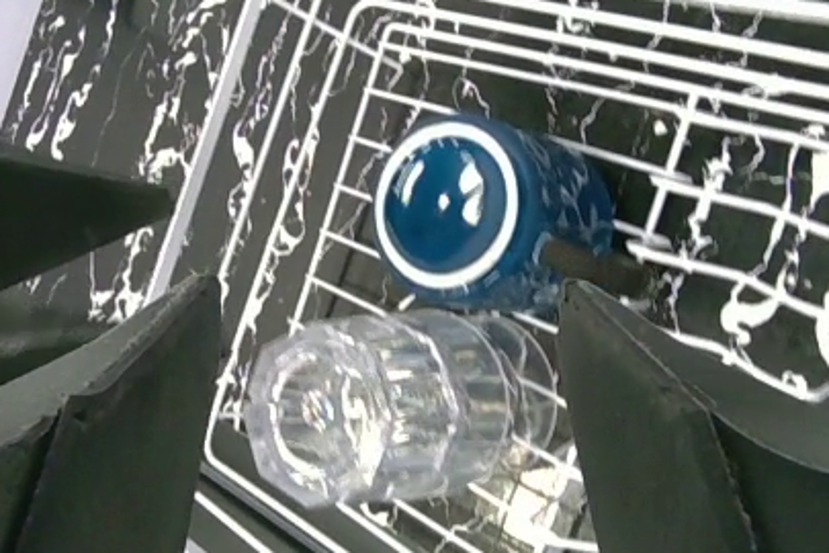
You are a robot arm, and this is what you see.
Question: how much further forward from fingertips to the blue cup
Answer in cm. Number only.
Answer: 13.5

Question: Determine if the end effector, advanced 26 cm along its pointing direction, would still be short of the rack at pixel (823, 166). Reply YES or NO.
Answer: NO

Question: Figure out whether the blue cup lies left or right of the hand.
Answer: right

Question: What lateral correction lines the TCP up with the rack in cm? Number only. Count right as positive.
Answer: 19.8

